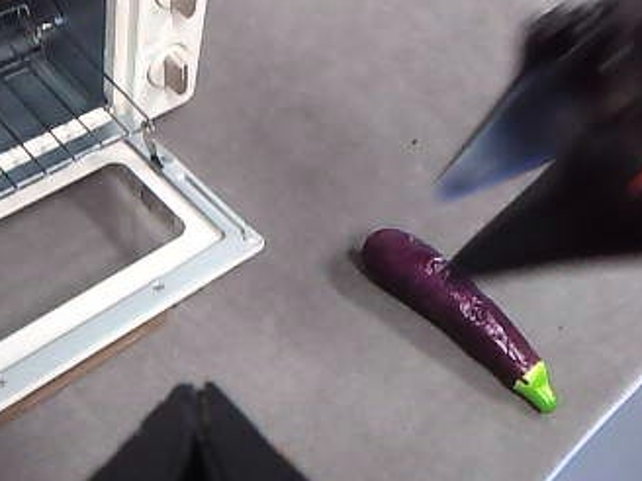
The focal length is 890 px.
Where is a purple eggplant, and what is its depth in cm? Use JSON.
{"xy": [458, 317], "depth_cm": 62.9}
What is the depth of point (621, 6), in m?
0.325
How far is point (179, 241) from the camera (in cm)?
61.7
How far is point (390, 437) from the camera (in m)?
0.592
